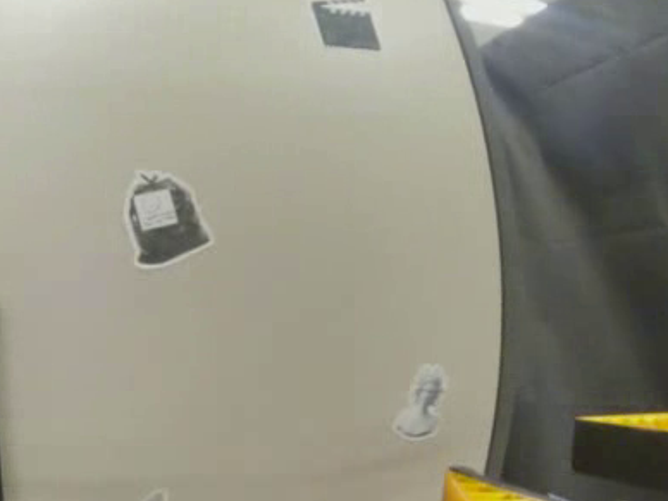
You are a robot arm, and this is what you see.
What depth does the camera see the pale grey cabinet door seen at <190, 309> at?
The camera is separated from the pale grey cabinet door seen at <190, 309> by 0.295 m.
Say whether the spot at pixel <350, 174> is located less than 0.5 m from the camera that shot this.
yes
